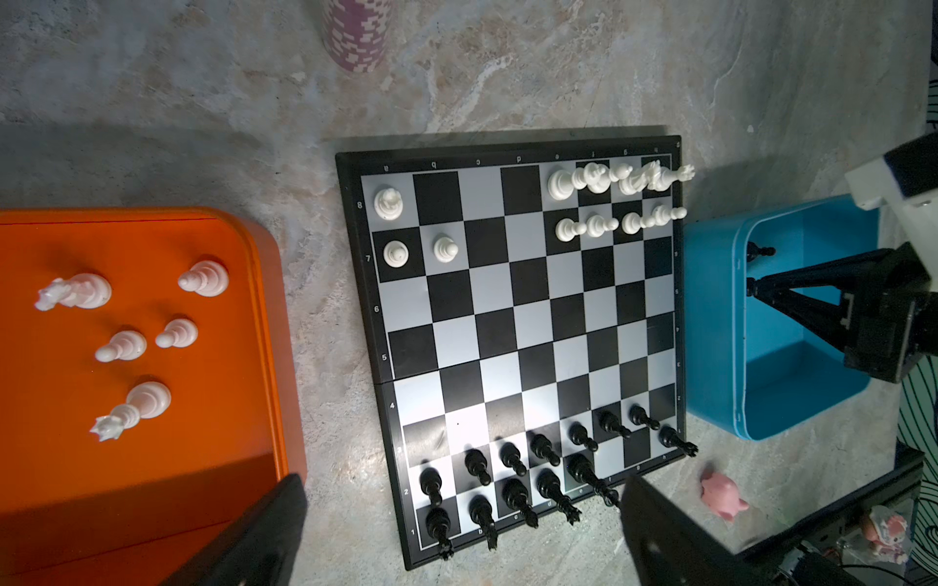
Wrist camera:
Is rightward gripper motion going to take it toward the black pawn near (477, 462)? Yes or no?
yes
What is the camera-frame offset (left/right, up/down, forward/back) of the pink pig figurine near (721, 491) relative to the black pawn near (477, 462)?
right by 26.0 cm, down by 7.2 cm and forward by 9.5 cm
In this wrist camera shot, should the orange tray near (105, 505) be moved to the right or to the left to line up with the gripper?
right
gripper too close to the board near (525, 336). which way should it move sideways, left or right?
left
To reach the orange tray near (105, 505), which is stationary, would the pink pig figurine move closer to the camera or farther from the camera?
closer
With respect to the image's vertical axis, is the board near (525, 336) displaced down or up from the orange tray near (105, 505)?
up
